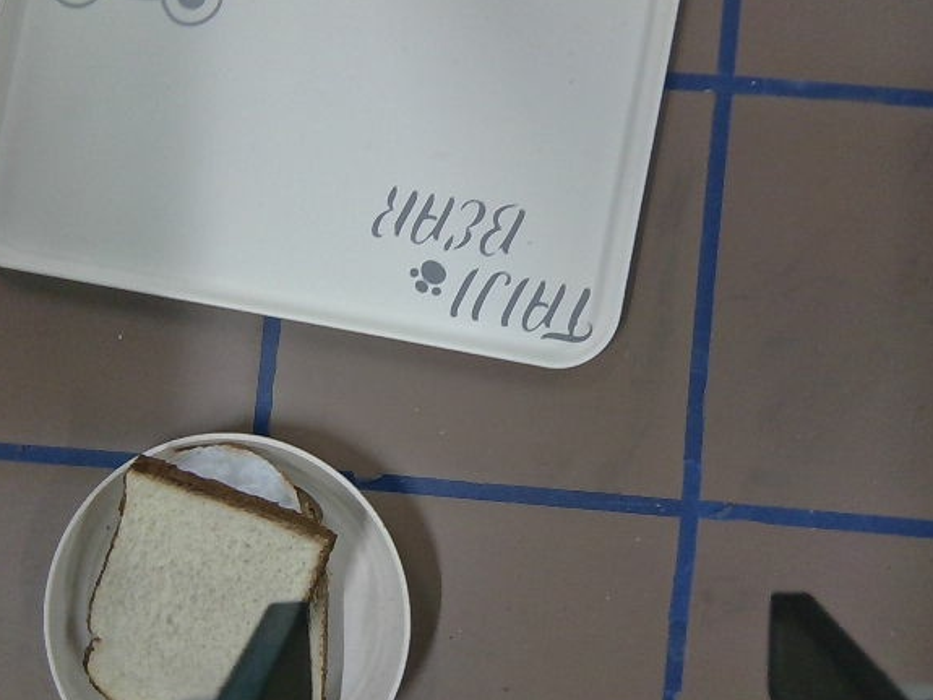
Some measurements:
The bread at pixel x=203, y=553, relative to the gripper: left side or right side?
Left, no doubt.
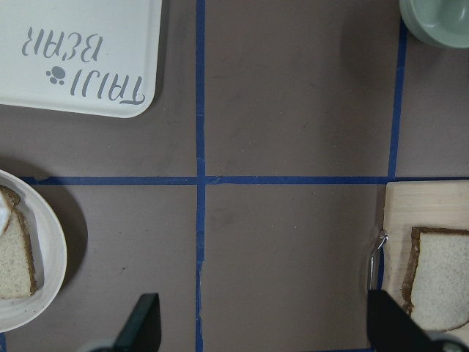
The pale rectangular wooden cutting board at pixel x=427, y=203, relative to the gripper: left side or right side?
Right, no doubt.
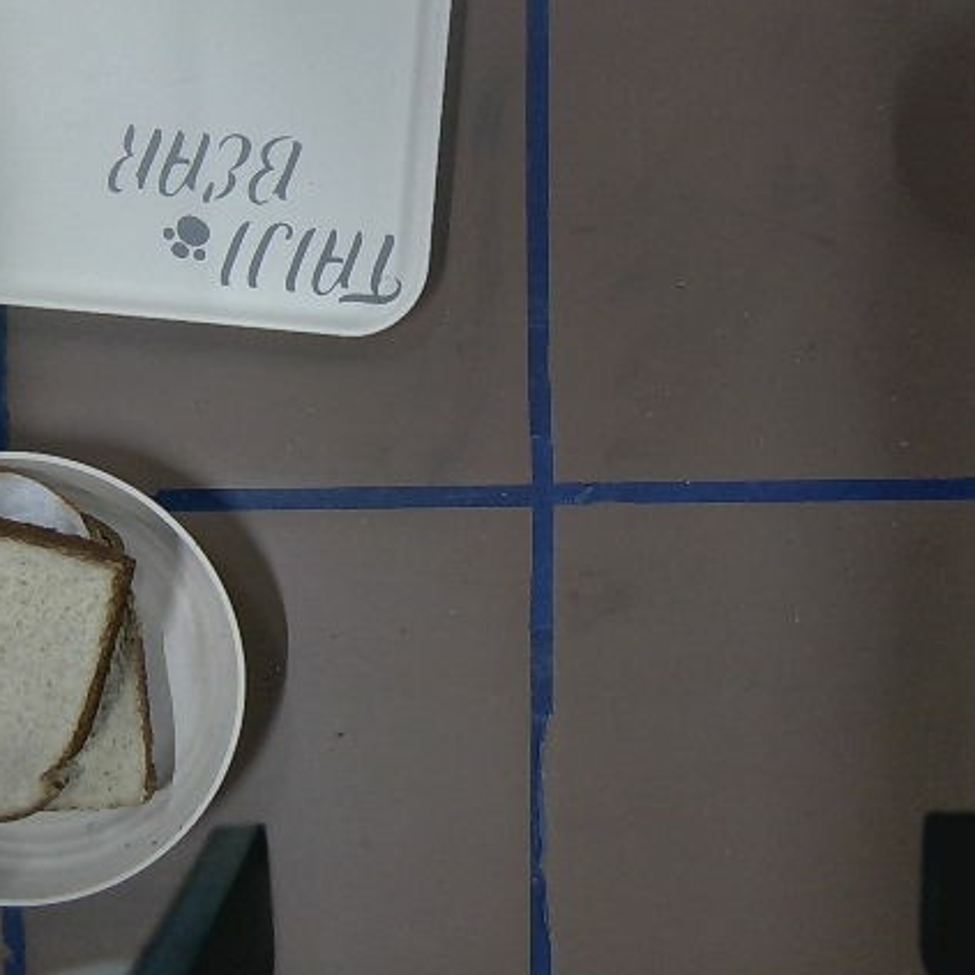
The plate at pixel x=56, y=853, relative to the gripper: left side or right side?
Left, no doubt.
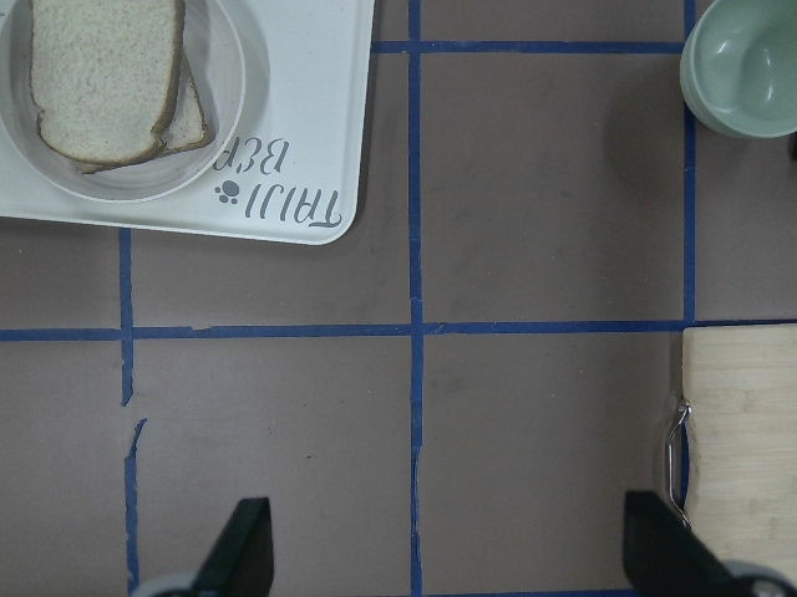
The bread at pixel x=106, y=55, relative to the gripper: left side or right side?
Left, no doubt.
